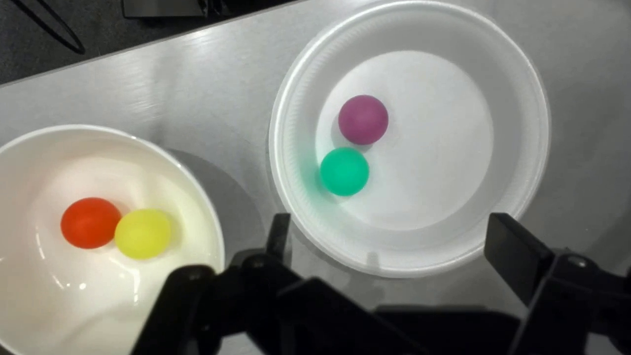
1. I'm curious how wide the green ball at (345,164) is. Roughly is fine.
4 centimetres.
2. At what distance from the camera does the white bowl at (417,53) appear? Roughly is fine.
30 centimetres.
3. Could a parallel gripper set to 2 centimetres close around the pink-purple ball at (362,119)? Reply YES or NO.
NO.
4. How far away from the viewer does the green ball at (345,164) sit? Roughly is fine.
29 centimetres.
